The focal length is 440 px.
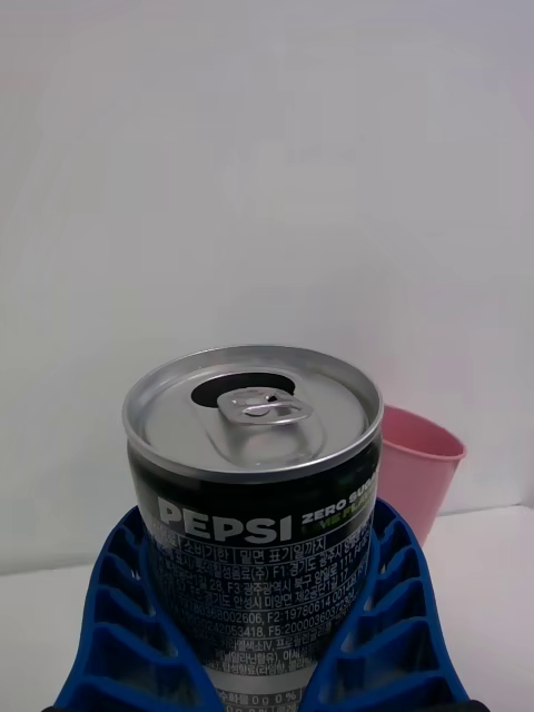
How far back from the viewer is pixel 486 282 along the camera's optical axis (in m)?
0.670

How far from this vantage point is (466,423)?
75.9cm

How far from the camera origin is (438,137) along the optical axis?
1.795 feet

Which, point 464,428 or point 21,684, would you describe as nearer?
point 21,684

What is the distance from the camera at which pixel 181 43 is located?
1.280 ft

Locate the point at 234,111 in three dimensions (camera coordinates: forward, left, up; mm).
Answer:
(429, 31, 244)

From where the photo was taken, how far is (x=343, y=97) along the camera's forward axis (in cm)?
47.4

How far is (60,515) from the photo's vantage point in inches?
18.48

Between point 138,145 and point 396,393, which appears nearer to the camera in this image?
point 138,145

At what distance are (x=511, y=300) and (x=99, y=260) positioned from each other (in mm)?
631

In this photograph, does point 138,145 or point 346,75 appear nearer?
point 138,145

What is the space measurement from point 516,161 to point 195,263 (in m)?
0.494

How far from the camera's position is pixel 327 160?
49.1 cm

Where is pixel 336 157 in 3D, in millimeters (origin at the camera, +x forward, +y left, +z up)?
(495, -81, 228)

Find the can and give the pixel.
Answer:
(254, 491)

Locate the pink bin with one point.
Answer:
[424, 474]

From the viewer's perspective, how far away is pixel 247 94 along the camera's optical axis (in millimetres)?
429

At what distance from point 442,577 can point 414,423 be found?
0.241 metres

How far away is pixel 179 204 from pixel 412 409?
0.463 metres
